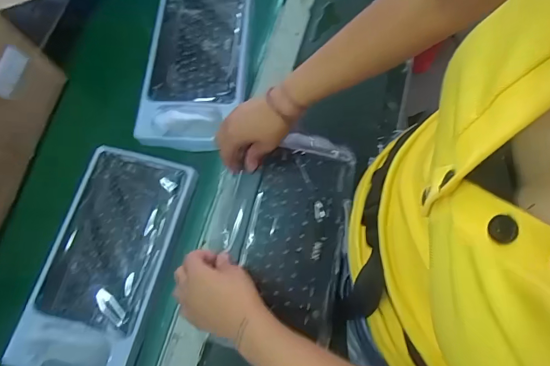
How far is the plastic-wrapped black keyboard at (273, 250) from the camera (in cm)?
50.8
